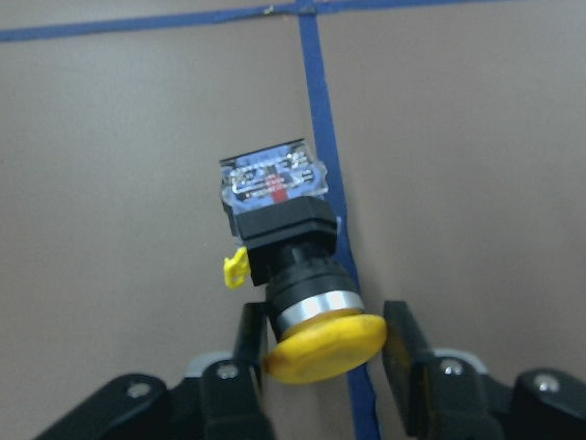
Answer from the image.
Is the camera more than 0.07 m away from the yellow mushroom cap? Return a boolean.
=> true
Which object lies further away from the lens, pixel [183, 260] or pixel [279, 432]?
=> pixel [183, 260]
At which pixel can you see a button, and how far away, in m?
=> [285, 240], 0.157 m
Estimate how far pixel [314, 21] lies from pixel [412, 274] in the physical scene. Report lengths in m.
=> ~0.160 m
